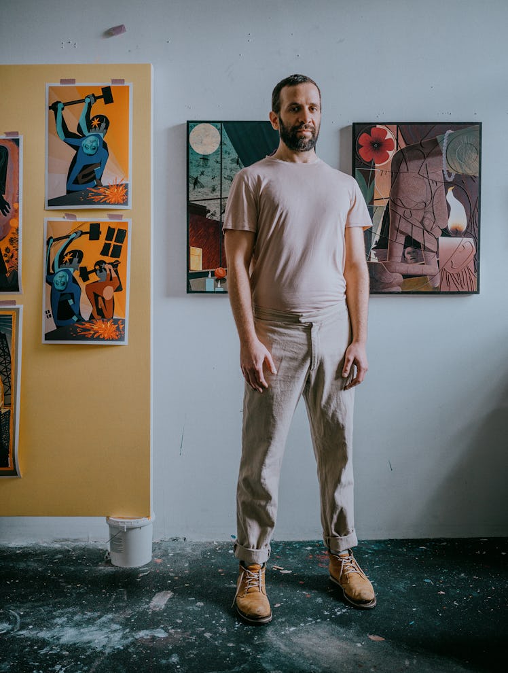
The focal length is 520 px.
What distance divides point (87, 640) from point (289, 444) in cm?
100

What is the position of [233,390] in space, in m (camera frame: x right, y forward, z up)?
(-0.08, 2.12, -0.22)

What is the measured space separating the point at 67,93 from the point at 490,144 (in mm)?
1646

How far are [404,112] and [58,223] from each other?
4.64 feet

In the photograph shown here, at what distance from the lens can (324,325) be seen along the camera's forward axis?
5.29 ft

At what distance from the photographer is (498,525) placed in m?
2.15

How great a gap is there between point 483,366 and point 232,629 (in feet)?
4.57

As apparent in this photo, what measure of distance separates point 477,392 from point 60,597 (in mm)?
1721

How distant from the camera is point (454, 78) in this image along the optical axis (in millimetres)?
2082

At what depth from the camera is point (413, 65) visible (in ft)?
6.81

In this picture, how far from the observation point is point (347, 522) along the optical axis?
1700mm

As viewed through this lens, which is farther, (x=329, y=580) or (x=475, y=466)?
(x=475, y=466)

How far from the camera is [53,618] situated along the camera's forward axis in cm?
155

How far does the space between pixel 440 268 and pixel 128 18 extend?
1579 mm

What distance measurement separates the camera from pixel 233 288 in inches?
62.3

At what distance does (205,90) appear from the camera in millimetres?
2062

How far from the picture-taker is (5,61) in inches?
81.3

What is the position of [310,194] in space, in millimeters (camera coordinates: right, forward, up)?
(172, 1604, 435)

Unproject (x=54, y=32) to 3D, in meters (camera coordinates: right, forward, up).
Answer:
(-0.78, 2.04, 1.19)
